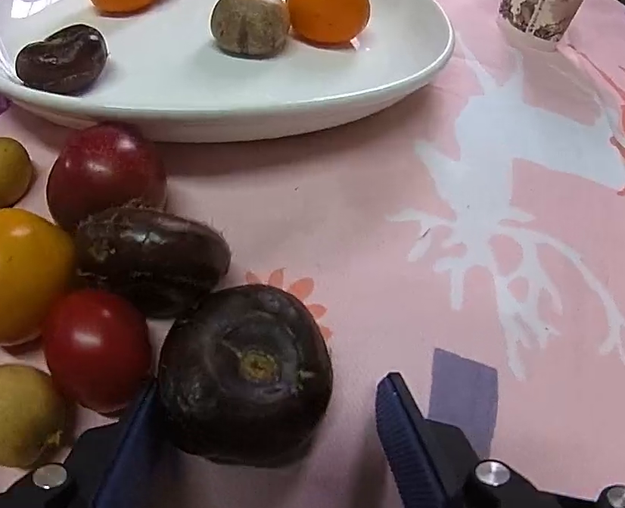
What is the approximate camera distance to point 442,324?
0.479 ft

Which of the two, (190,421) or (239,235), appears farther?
(239,235)

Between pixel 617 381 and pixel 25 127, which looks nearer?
pixel 617 381

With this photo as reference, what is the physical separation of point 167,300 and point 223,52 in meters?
0.152

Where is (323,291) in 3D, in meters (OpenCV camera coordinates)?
(0.004, 0.012, 0.147)

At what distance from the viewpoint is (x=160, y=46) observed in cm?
21.5

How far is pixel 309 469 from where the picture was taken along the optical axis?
4.49 inches

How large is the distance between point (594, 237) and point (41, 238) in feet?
0.681

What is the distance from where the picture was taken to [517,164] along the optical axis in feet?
0.657

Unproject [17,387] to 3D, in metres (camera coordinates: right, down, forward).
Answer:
(-0.071, 0.032, 0.093)

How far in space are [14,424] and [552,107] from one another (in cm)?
29.1

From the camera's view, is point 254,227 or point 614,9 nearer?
point 254,227

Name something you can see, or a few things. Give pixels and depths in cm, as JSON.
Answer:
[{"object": "tablecloth", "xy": [545, 303], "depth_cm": 15.5}]

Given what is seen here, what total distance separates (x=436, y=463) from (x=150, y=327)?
0.084m

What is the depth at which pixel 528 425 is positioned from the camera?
12.8 cm

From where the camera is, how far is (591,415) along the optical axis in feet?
0.430

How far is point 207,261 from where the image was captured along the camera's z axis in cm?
11.4

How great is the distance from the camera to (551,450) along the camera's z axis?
124 millimetres
